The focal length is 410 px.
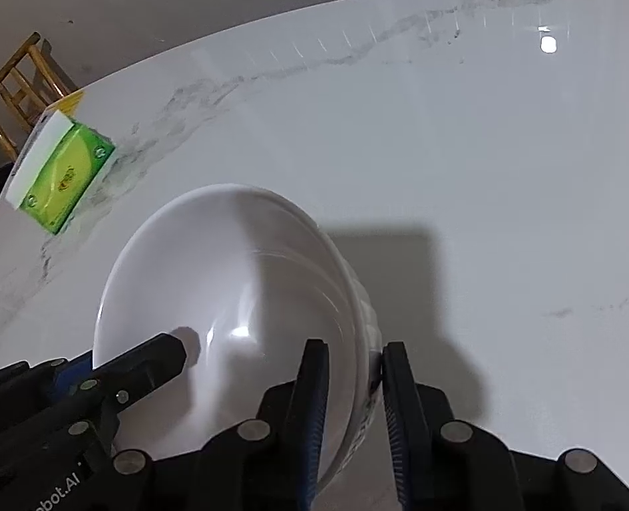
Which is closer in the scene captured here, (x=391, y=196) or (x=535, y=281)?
(x=535, y=281)

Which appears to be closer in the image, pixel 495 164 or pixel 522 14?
pixel 495 164

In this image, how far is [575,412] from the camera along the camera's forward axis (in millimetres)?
171

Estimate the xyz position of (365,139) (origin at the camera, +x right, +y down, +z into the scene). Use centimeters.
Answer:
(3.8, -8.8, 30.1)

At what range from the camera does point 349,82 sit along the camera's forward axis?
0.34m

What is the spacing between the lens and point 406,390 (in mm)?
94

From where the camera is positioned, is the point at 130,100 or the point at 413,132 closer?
the point at 413,132

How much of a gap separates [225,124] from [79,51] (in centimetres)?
125.9

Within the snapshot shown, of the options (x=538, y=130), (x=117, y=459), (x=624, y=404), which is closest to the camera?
(x=117, y=459)

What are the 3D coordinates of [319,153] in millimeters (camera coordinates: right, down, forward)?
(3, -80, 313)

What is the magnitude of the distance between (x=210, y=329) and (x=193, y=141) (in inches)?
10.47

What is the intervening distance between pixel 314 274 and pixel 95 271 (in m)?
0.31

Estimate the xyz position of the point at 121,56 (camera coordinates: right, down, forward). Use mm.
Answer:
(-687, -676, 1188)

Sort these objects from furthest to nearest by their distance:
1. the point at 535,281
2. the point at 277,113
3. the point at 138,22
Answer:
1. the point at 138,22
2. the point at 277,113
3. the point at 535,281

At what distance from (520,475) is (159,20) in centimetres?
134.5

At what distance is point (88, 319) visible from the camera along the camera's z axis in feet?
1.16

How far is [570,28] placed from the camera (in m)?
0.27

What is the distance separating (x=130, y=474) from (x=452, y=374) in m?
0.18

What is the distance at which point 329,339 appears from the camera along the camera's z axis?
16.5 centimetres

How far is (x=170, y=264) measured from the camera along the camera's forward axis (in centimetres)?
16.7

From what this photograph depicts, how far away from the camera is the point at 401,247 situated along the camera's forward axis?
253 millimetres

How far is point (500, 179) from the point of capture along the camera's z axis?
242 mm

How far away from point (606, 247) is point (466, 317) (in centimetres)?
9.6
